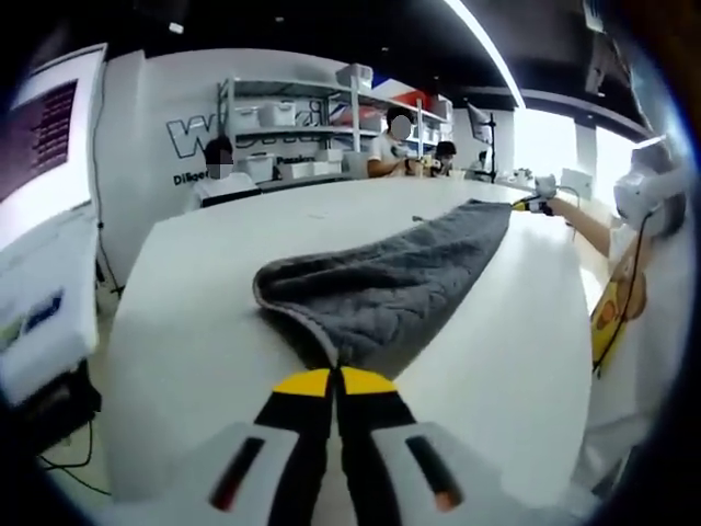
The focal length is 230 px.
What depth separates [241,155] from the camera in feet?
7.11

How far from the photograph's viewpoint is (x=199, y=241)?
0.44 meters

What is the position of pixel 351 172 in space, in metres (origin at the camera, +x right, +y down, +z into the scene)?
(0.051, -1.012, 2.443)

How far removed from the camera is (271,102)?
7.297ft

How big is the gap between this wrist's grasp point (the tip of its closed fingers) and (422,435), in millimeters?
75

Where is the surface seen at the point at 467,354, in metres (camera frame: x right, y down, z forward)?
(0.098, 0.074, 0.159)

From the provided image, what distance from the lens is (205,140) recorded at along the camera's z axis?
72.90 inches

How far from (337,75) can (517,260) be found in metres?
3.41

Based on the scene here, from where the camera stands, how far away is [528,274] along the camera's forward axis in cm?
26.6

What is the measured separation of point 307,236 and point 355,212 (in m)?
0.20

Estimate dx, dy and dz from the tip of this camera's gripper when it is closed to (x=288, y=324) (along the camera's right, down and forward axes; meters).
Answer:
(-0.050, 0.005, 0.075)

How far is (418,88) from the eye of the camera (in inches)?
143.04

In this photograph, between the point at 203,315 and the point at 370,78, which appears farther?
the point at 370,78

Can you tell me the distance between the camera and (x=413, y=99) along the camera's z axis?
3713 mm

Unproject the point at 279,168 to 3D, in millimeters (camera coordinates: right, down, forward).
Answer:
(-727, -1037, 2298)

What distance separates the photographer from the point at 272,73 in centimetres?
203.5

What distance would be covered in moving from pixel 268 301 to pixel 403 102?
4788 millimetres

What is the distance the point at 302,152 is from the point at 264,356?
2939mm

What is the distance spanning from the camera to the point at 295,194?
0.93 m

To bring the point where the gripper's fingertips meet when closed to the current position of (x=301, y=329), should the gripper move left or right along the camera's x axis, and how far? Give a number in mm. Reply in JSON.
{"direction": "left", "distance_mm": 36}

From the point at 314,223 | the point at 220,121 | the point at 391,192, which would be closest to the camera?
the point at 314,223

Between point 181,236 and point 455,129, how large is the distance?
5.99 metres

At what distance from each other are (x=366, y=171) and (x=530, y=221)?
1949mm

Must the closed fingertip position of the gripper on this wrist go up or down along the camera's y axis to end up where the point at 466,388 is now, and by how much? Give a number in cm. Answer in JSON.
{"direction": "down", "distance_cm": 3.8}

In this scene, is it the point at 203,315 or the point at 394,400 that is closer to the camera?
the point at 394,400

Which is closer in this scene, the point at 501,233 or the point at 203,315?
the point at 203,315

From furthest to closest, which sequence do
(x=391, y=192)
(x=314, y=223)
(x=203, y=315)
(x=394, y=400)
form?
(x=391, y=192) > (x=314, y=223) > (x=203, y=315) > (x=394, y=400)
